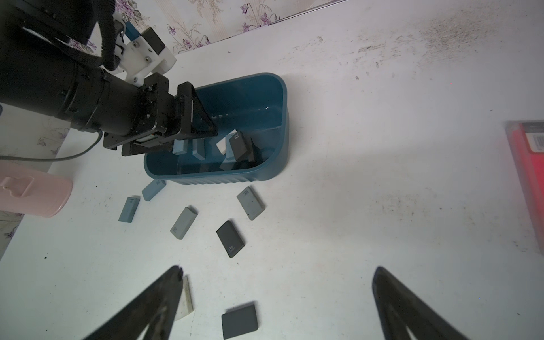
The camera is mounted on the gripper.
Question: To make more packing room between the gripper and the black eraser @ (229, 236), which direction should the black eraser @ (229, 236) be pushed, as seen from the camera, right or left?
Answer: left

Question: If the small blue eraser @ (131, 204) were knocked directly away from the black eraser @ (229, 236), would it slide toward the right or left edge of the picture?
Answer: left

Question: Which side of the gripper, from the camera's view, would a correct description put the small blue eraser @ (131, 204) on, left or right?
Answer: left

